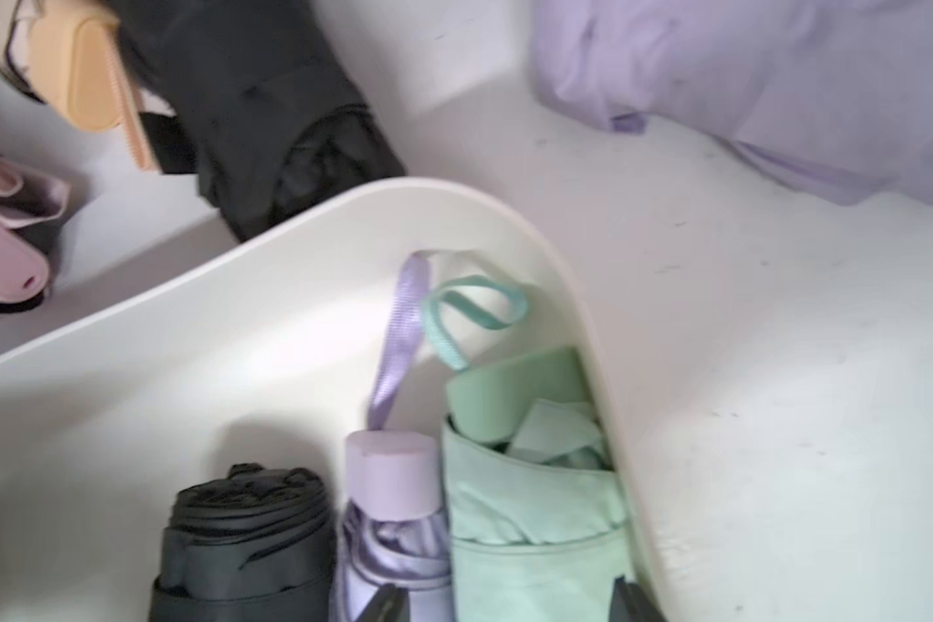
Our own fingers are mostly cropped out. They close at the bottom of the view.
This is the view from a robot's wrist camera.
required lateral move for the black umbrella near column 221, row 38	Left.
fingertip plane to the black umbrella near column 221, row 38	12 centimeters.
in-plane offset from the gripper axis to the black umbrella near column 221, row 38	10 centimeters to the left, 11 centimeters up.
